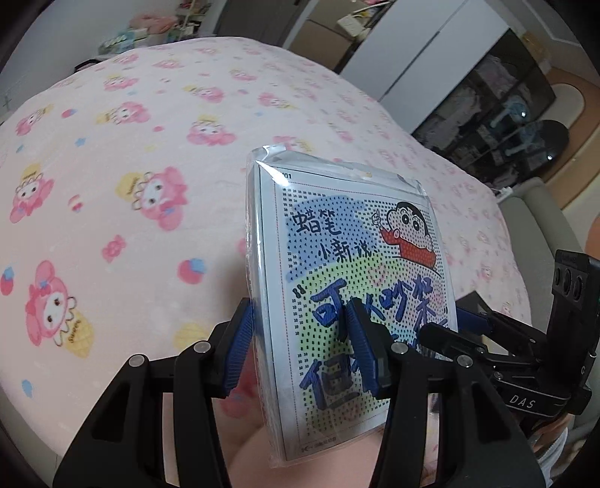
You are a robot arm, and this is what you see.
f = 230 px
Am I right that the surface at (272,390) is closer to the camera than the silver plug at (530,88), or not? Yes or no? No silver plug in view
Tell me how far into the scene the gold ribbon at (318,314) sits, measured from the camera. No gold ribbon in this image
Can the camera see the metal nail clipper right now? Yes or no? No
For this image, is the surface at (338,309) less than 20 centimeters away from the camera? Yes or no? Yes
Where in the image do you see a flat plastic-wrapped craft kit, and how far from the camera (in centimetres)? (353,263), 12.2 centimeters
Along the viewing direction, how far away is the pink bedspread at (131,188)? 21.1 centimeters
